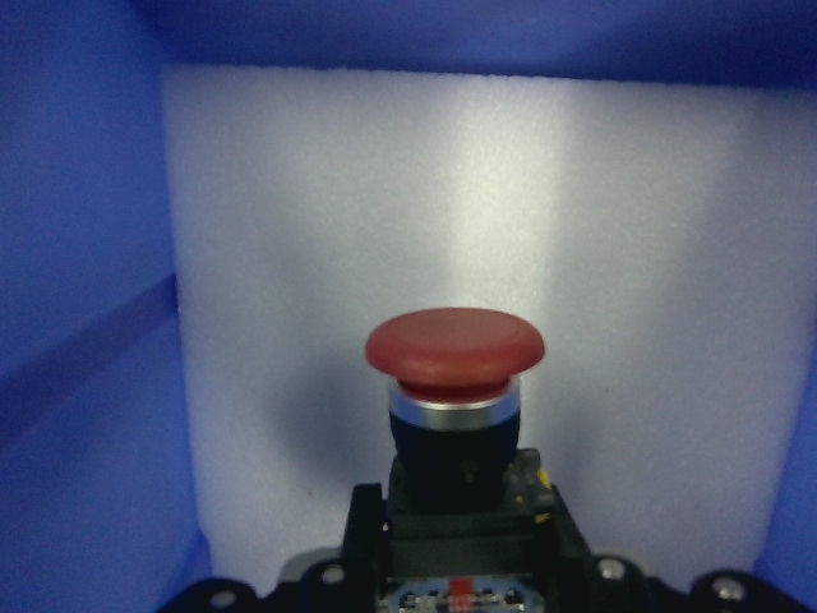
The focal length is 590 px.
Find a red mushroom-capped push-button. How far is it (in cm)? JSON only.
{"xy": [447, 354], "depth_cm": 13.0}
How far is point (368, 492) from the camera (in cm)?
15.2
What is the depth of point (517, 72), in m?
0.147
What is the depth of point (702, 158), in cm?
15.3
